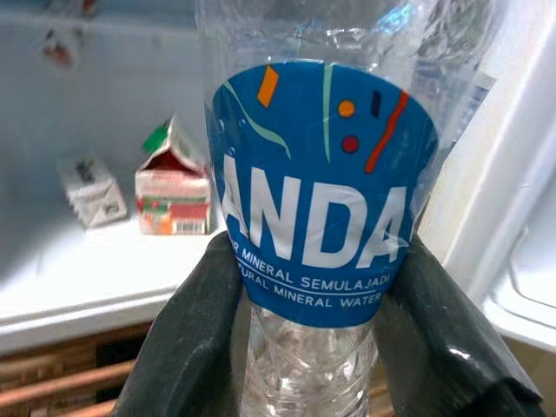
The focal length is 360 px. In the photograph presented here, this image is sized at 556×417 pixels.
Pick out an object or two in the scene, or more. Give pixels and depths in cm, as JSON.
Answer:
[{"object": "small carton", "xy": [175, 186], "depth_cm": 33.3}]

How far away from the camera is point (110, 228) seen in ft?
1.188

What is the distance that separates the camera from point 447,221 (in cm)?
28.5

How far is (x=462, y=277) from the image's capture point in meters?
0.271

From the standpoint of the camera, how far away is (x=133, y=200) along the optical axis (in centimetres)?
38.7

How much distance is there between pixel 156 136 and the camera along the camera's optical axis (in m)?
0.335

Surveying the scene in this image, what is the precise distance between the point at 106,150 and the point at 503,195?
390 millimetres

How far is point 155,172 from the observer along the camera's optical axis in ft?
1.059

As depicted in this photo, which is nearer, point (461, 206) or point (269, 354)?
point (269, 354)

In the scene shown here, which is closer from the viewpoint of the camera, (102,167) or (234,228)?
(234,228)

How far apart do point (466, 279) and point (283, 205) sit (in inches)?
10.11

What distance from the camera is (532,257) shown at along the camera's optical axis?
285 millimetres

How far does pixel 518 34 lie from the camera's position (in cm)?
21.8

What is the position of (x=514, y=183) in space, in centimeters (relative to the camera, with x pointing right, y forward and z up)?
(15.4, 23.2, 1.7)

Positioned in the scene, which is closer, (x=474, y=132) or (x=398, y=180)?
(x=398, y=180)

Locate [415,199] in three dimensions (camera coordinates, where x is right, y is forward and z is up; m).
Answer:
(0.024, 0.064, 0.002)

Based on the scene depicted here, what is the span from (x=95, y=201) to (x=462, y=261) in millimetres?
335

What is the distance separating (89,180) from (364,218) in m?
0.365
